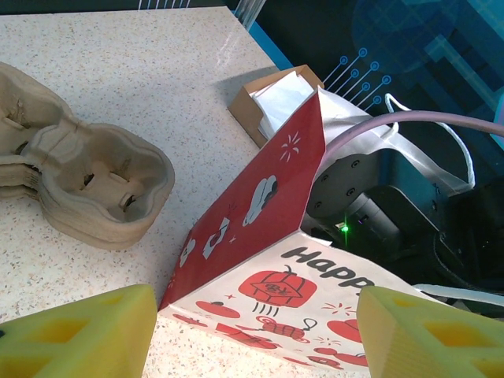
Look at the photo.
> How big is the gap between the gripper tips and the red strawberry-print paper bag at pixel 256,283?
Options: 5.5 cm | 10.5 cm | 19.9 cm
10.5 cm
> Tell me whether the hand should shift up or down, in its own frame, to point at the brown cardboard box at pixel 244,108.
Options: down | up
down
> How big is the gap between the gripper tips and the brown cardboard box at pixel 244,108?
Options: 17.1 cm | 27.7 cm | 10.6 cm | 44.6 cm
44.6 cm
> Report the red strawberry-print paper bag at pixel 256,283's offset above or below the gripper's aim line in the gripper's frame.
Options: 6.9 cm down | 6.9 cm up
6.9 cm down
